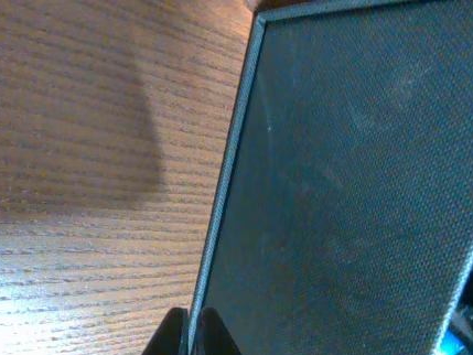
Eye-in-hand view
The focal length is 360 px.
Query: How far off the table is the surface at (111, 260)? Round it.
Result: Its height is 0cm.
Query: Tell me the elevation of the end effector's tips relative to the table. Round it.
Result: I'd estimate 4cm.
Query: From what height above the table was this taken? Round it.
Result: The camera is at 10cm.
